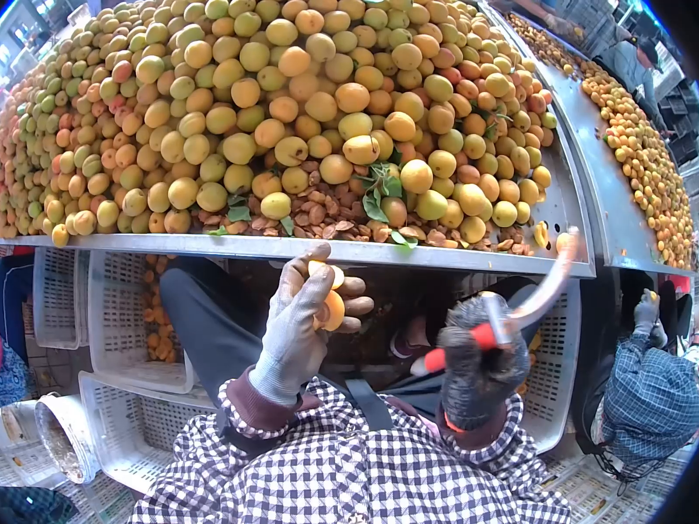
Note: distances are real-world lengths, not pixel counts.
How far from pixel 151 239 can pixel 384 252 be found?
1.112ft

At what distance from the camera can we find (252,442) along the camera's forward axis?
231 mm

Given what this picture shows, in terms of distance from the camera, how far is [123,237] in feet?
1.045

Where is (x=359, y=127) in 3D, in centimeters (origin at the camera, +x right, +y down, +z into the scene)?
(1.6, -18.5, 33.6)

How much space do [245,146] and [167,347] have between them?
0.709 metres

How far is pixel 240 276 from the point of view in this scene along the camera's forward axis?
2.542 feet

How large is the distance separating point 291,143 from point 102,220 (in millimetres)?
352

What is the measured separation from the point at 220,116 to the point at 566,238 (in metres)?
0.639

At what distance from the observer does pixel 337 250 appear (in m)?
0.338

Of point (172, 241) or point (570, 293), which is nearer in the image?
point (172, 241)

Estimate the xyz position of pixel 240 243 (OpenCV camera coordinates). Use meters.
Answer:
(-0.142, -0.025, 0.329)

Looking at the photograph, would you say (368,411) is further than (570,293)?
No

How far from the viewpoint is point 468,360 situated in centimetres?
15.3

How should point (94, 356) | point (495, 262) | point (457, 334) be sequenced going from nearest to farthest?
point (457, 334), point (495, 262), point (94, 356)

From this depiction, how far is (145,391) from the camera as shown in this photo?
1.397ft

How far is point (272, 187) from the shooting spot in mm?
347

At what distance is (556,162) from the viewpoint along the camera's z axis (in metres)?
0.447

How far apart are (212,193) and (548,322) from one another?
937 mm

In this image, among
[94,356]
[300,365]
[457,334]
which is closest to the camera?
[457,334]

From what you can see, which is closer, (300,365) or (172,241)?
(300,365)

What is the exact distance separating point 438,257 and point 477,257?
0.065 metres

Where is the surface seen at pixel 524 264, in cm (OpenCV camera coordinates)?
(27.8, 0.2, 35.8)

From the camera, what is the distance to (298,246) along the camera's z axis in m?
0.333
